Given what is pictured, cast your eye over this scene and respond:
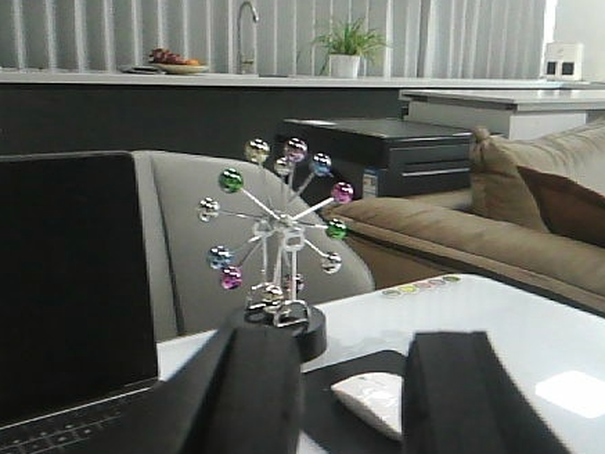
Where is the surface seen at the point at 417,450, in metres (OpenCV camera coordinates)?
(0.014, 0.028, 0.085)

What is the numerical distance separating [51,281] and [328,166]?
0.949ft

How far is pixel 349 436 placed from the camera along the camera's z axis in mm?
542

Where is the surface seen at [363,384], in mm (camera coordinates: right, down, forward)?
(52, 134, 581)

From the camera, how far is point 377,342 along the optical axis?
725mm

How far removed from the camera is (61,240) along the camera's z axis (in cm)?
57.2

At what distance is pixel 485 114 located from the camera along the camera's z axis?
2286 millimetres

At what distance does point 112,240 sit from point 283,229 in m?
0.166

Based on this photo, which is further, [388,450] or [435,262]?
[435,262]

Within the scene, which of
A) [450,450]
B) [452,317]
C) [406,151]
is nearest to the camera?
[450,450]

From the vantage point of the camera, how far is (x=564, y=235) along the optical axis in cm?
144.0

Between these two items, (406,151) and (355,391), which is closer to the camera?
(355,391)

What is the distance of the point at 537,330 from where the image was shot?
0.767m

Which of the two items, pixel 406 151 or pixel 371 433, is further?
pixel 406 151

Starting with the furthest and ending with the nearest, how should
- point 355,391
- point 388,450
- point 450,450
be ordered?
1. point 355,391
2. point 388,450
3. point 450,450

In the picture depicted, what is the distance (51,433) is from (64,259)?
0.445 feet

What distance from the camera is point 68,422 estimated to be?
55.0 cm

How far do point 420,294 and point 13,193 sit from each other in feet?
1.673

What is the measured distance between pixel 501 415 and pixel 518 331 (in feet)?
2.347

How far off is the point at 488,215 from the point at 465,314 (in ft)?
3.227

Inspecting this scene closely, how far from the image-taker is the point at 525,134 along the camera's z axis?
2.236 meters

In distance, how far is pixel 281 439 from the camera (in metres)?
0.088

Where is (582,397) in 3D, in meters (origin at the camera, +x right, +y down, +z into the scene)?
(0.257, 0.157, 0.612)
